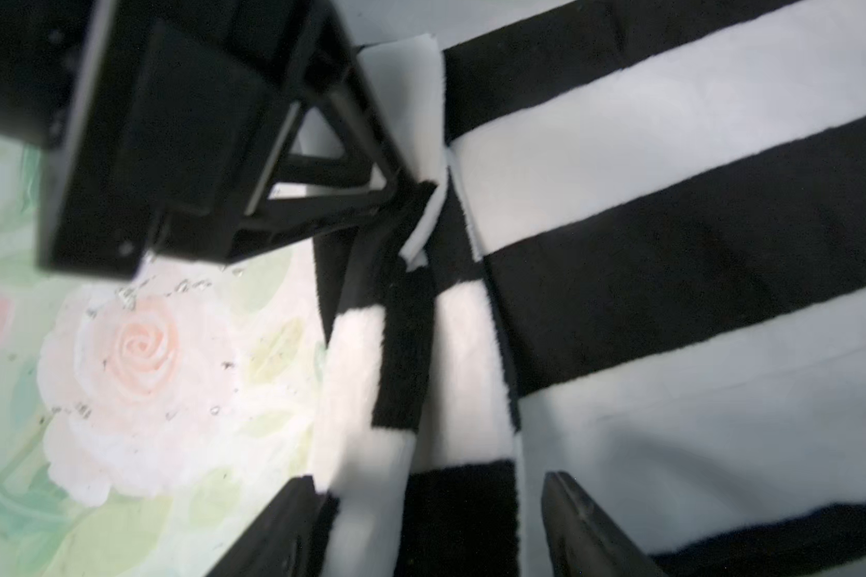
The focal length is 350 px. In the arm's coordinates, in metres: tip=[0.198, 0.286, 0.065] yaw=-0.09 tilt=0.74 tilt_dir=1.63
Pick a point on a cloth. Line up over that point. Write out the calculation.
Cloth: at (647, 328)
Spot straight below the gripper: (430, 462)
Gap right in the image ≈ 0.086 m
Gap up in the image ≈ 0.047 m
Image right, in the arm's axes = (cos(yaw), sin(yaw)) = (cos(-0.09), sin(-0.09)) = (0.996, -0.090)
Image up, in the arm's axes = (-sin(yaw), cos(yaw)) = (0.090, 0.996)
Move = gap right * image right + gap up * image up = 0.086 * (0.996, -0.090) + 0.047 * (0.090, 0.996) = (0.090, 0.039) m
New position = tip + move = (0.198, 0.286) + (0.090, 0.039) = (0.288, 0.325) m
Length of the move = sqrt(0.090^2 + 0.039^2) = 0.098 m
Lined up already (within 0.02 m)? 0.098 >= 0.02, so no
